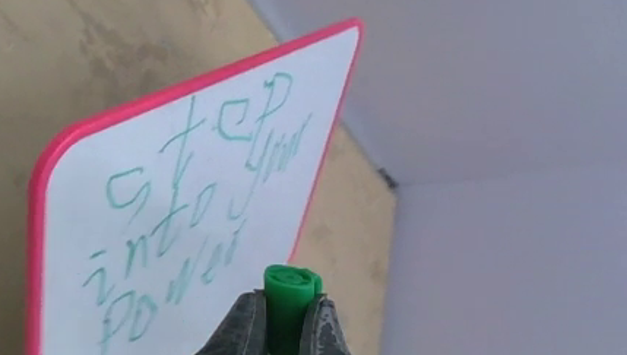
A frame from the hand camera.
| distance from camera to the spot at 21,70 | 0.448 meters |
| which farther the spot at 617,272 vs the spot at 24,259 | The spot at 617,272 |
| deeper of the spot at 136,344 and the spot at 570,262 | The spot at 570,262 |
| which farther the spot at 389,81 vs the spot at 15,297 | The spot at 389,81 |
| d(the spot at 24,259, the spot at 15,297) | 0.026 meters |
